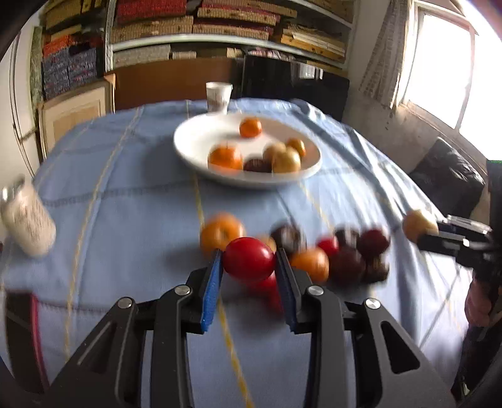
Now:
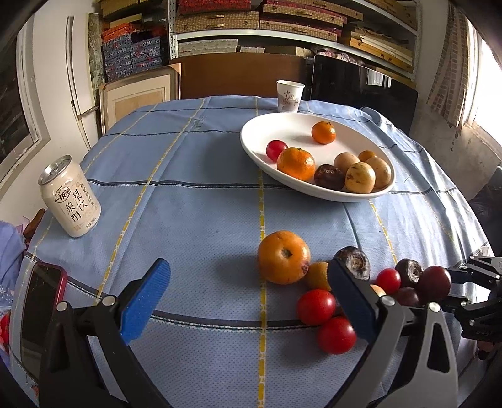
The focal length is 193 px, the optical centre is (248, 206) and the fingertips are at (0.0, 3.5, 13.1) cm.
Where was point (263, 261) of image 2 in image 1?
[204, 244]
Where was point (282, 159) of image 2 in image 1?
[211, 157]
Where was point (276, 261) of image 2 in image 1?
[216, 244]
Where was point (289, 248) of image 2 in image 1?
[226, 230]
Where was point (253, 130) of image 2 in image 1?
[184, 134]
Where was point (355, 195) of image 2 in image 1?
[282, 179]
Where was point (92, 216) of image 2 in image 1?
[49, 234]
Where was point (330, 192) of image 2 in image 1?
[259, 180]
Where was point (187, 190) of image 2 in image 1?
[131, 196]
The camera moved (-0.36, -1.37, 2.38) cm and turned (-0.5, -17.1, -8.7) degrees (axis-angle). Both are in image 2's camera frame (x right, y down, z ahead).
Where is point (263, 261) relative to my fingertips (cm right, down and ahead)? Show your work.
Match in image 1: (204, 244)
Lens distortion: small
Corrected for the turn = (204, 244) rotated by (0.5, 17.1, 8.7) degrees = (257, 239)
Disparity in y = 239 - 261 = -22 px
Pixels from centre = 239 - 206 = 33 px
Depth = (focal length × move down - pixels from centre × move ahead) / disparity = (193 × (-1.37) - 33 × 2.38) / (-22) = (-264.41 - 78.54) / (-22) = -342.95 / (-22) = 15.6 cm
Right of the camera = (x - centre x) × depth / focal length = (263 - 248) × 15.6 / 193 = 1.2 cm
Down from the camera = (y - centre y) × depth / focal length = (261 - 206) × 15.6 / 193 = 4.4 cm
Offset = (right, down, depth) - fingertips = (1.2, 4.4, 15.6) - (0.0, 3.5, 13.1) = (1.2, 0.9, 2.5) cm
Would closing now pinch that exact spot? no
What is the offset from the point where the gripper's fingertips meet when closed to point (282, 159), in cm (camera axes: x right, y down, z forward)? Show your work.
Match in image 1: (211, 157)
Lens distortion: small
Corrected for the turn = (211, 157) rotated by (0.5, 17.1, 8.7) degrees = (277, 155)
Disparity in x = 277 - 282 = -5 px, too small to triangulate
Estimated depth ≈ 21.8 cm
Right of the camera ≈ 3.9 cm
Down from the camera ≈ -5.5 cm
Offset = (right, down, depth) - fingertips = (3.9, -5.5, 21.8) - (0.0, 3.5, 13.1) = (3.9, -9.0, 8.7) cm
Would closing now pinch that exact spot? no
